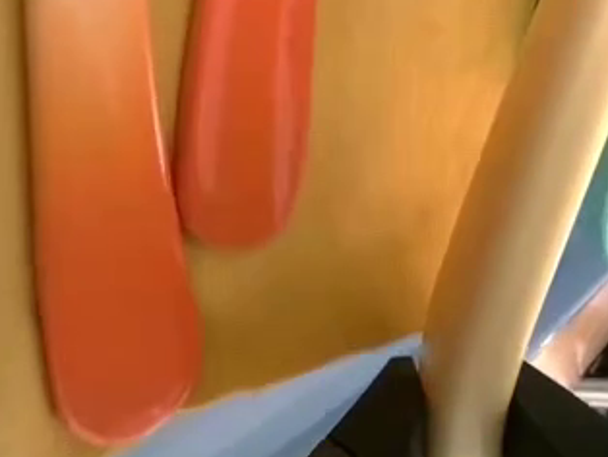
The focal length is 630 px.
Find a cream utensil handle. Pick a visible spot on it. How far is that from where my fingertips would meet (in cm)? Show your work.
Where the fingertips would meet: pixel (450, 377), depth ≈ 11.0 cm
Cream utensil handle: pixel (512, 243), depth ≈ 8.2 cm
Ahead = object depth - fingertip depth = 8.2 - 11.0 = -2.8 cm
Right of the fingertips ≈ 0.6 cm
Down from the fingertips ≈ -2.2 cm
Distance = √(ahead² + right² + down²) = √((-2.8)² + 0.6² + (-2.2)²) = 3.6 cm
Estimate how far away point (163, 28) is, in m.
0.069
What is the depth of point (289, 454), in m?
0.144
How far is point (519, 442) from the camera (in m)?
0.083
